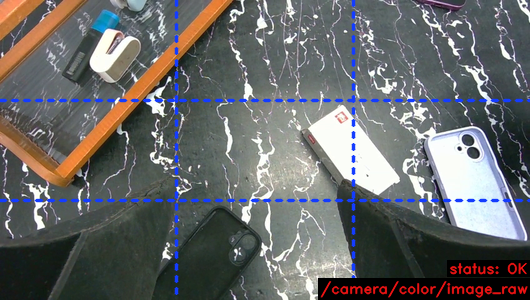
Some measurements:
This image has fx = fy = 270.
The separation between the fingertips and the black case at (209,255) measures 209 millimetres.
